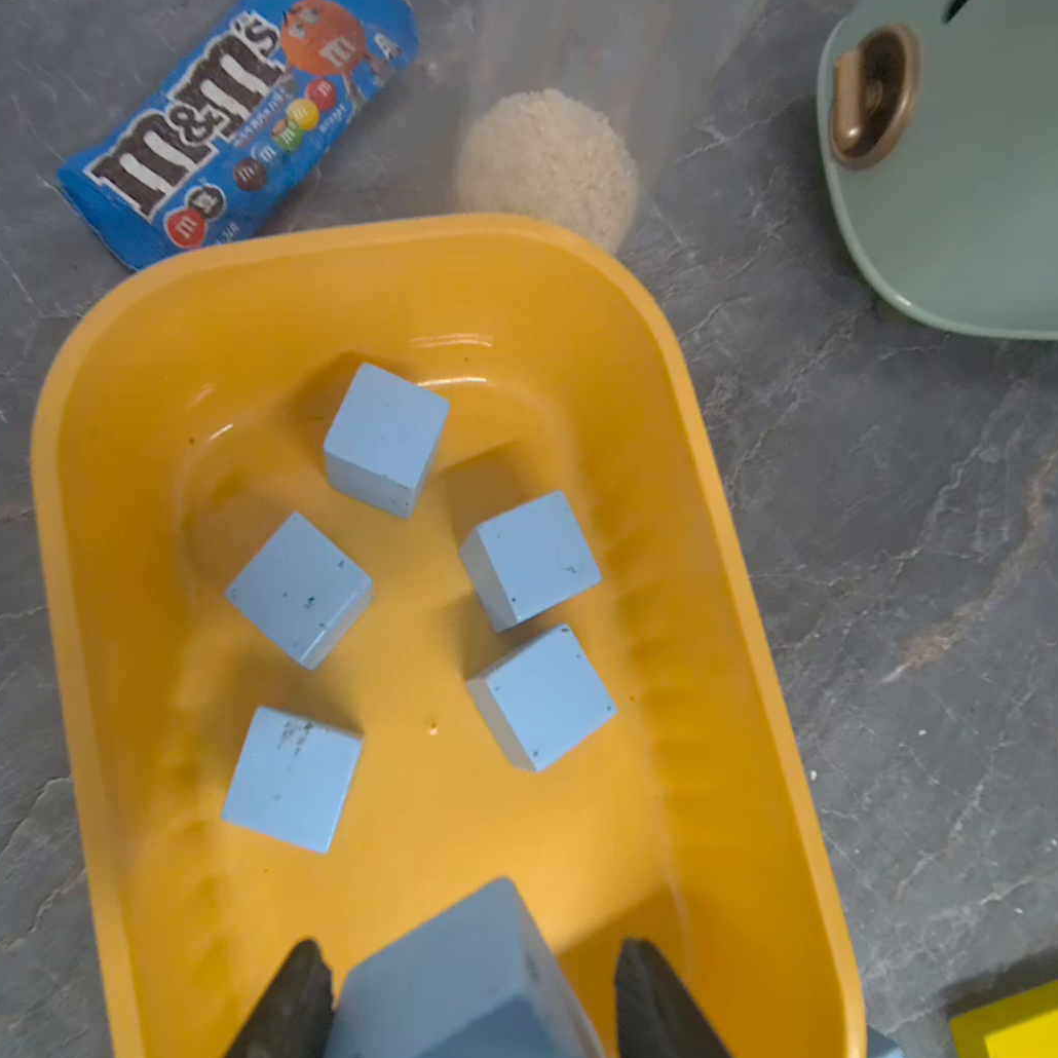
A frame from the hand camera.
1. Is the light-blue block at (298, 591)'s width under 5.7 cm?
yes
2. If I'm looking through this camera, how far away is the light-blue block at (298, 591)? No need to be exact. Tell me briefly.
19 cm or so.
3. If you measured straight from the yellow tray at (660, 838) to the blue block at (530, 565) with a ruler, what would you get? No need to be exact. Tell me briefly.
10 cm
